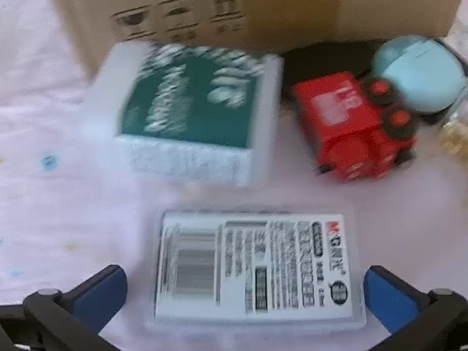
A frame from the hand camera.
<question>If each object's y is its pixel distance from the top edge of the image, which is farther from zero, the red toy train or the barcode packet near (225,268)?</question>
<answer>the barcode packet</answer>
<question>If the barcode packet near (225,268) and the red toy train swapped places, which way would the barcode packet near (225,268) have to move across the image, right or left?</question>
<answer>right</answer>
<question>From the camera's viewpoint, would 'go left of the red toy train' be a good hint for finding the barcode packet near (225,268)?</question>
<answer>yes</answer>
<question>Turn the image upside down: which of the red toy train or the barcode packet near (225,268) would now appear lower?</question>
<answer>the red toy train</answer>
